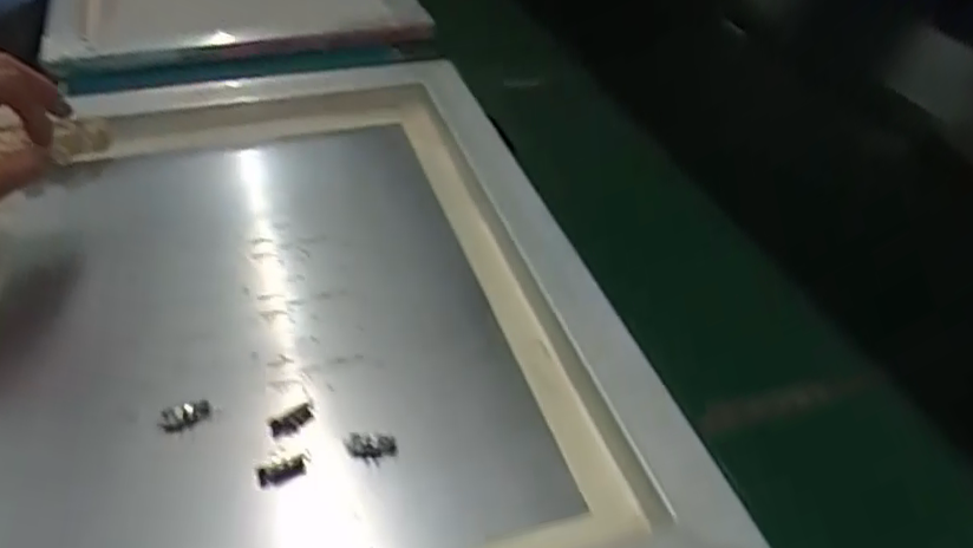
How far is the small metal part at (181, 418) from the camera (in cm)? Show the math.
Endpoints: (158, 424), (212, 408)
Physical size ≈ 3.0 cm
Size in the image = √((212 − 158)² + (424 − 408)²) = 56 px
Focal length ≈ 720 px
Distance = focal length × physical size ÷ size in the image = 720 × 3.0 ÷ 56 = 38.6 cm
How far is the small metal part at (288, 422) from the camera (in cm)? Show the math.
Endpoints: (269, 429), (312, 408)
Physical size ≈ 2.6 cm
Size in the image = √((312 − 269)² + (429 − 408)²) = 48 px
Distance = focal length × physical size ÷ size in the image = 720 × 2.6 ÷ 48 = 39.0 cm
